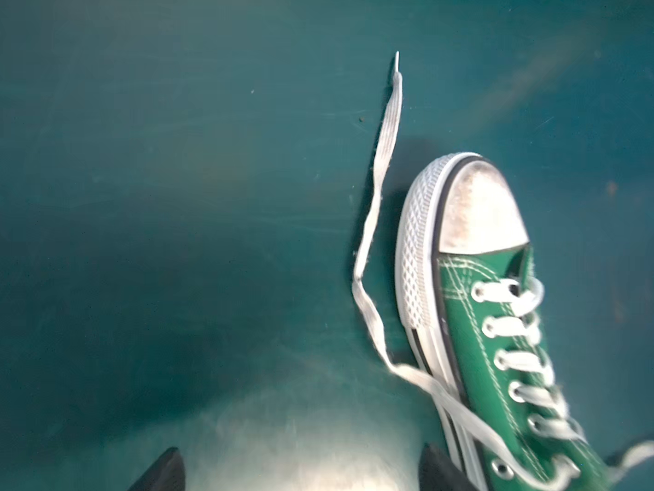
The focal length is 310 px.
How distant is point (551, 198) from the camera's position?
0.266 m

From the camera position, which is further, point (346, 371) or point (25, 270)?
point (346, 371)

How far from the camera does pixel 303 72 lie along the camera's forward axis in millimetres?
188

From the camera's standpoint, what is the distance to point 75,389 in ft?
0.363

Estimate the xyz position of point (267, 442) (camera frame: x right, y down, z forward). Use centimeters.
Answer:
(-2.9, 8.8, 13.8)

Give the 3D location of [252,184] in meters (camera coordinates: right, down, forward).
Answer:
(-0.040, -0.028, 0.160)

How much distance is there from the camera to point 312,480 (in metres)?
0.143

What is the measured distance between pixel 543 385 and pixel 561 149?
0.207m

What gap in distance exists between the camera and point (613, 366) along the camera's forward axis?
0.262m

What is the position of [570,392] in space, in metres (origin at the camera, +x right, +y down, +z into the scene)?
(0.177, 0.101, 0.236)

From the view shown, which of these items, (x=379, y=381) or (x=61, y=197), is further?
(x=379, y=381)

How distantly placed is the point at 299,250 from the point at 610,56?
0.384 meters

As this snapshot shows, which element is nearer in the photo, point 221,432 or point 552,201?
point 221,432

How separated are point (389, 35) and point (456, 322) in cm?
18.0

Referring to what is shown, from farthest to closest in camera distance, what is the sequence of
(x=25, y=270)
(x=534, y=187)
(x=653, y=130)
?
(x=653, y=130) > (x=534, y=187) > (x=25, y=270)

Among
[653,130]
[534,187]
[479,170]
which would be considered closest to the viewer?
[479,170]

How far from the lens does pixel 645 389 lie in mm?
276

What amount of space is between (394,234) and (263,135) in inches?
3.67

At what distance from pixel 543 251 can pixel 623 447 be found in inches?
6.19

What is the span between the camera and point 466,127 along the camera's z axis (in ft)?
0.785

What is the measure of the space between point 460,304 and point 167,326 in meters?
0.139

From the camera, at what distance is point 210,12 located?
0.169 m

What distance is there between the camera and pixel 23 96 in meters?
0.124
